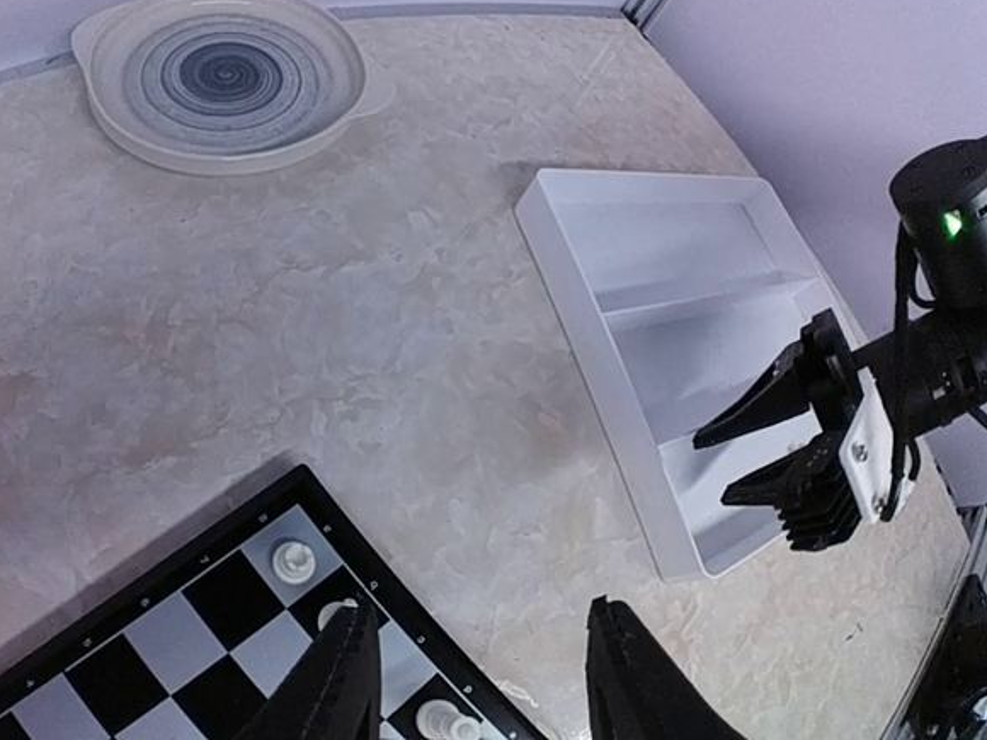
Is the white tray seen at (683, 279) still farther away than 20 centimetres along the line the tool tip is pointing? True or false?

true

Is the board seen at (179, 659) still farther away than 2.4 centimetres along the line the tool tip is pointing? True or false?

true

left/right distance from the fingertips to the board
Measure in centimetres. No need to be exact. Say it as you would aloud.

left by twelve centimetres

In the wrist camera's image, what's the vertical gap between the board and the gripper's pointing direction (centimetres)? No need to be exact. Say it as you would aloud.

down by twelve centimetres

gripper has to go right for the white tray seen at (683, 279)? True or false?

true

